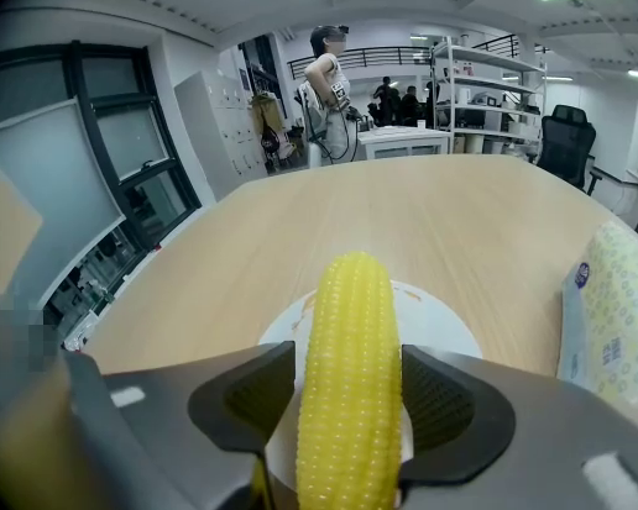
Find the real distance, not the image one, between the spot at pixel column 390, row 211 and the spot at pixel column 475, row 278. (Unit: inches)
approx. 6.3 in
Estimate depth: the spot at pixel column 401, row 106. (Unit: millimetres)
approx. 2762 mm
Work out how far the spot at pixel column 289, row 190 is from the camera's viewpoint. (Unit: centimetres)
approx. 45.3 cm
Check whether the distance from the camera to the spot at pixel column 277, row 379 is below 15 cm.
yes
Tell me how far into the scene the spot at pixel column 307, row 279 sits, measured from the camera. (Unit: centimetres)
approx. 19.4 cm
